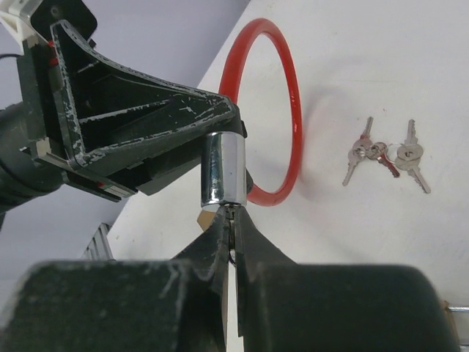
Distance of the cylinder @ (223,150) relative to the key @ (377,153)? No need to be exact.
Answer:
0.19 m
Of the two, the cylinder @ (223,150) and the key @ (377,153), which one is farther back?
Answer:
the key
